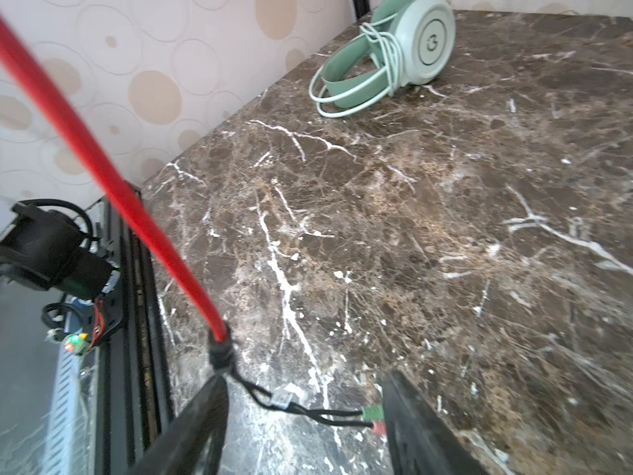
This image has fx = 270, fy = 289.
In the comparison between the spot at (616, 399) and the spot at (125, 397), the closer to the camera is the spot at (616, 399).
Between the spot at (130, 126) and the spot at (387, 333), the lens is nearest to the spot at (387, 333).
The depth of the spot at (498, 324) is 22 centimetres.
